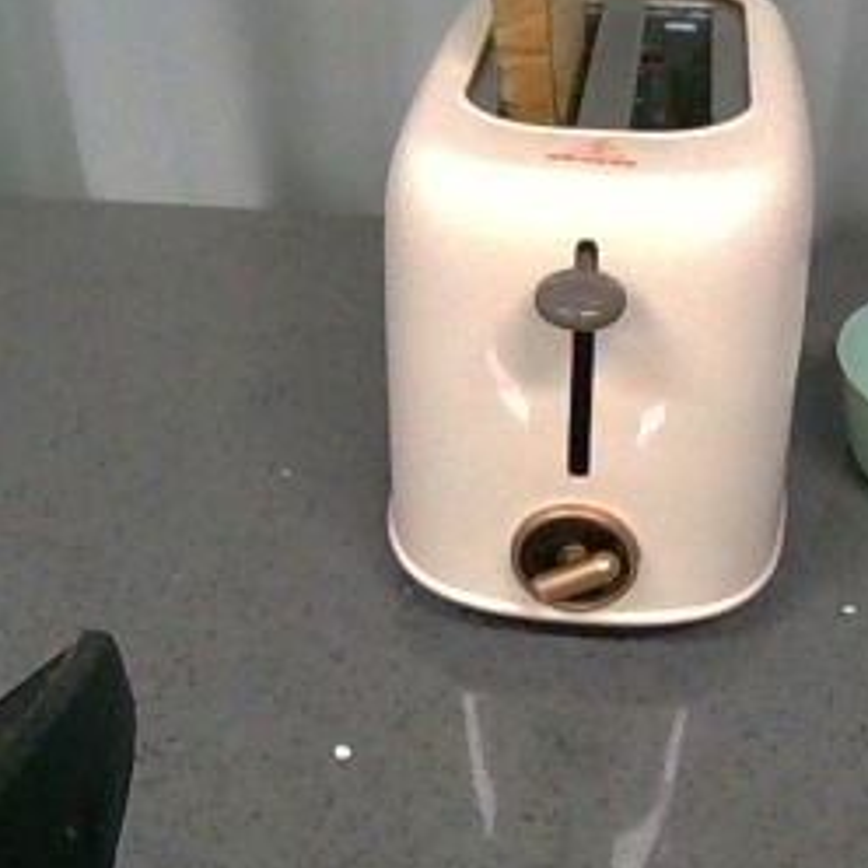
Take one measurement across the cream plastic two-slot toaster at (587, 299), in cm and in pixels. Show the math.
Real size ≈ 12.0 cm
Edge pixels: (386, 299), (803, 299)
Size in the image = 803 − 386 = 417 px
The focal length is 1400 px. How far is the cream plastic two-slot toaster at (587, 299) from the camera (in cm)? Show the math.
Distance = focal length × real size ÷ size in the image = 1400 × 12.0 ÷ 417 = 40.3 cm
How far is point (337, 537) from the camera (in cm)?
50.2
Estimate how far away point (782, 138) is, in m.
0.403
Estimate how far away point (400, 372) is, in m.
0.422
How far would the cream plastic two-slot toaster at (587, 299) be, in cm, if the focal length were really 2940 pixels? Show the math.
Distance = focal length × real size ÷ size in the image = 2940 × 12.0 ÷ 417 = 84.6 cm
